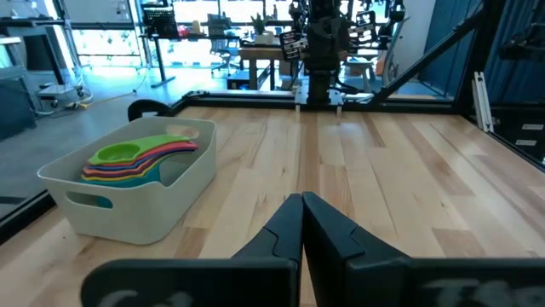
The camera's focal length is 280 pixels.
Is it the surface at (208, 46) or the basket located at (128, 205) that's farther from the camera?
the surface at (208, 46)
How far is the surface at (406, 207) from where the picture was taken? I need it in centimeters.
39.5 centimeters
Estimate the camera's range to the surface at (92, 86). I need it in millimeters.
3405 millimeters
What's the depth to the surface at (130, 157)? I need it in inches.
14.3 inches
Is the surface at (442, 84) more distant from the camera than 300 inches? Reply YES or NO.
NO
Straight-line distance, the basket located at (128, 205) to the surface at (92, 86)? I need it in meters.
3.878 meters
